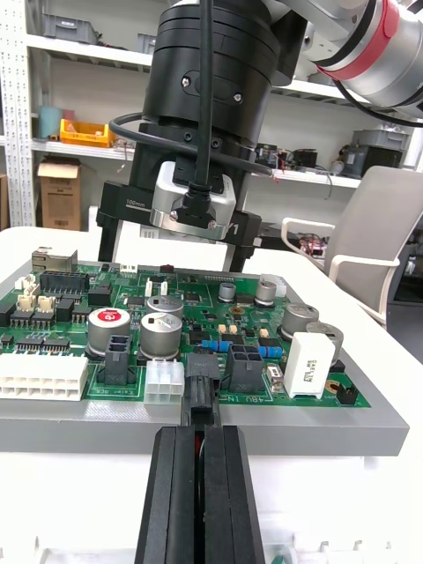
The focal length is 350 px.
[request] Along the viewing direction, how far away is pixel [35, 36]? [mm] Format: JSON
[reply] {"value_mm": 1955}
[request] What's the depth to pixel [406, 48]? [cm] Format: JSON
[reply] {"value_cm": 28.2}
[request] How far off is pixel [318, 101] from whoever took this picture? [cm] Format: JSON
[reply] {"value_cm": 271.2}
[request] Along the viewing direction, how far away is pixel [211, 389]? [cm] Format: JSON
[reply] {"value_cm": 12.6}
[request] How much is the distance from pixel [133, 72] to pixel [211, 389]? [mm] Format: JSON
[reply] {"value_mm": 2745}
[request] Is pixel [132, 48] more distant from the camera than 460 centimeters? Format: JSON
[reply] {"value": false}
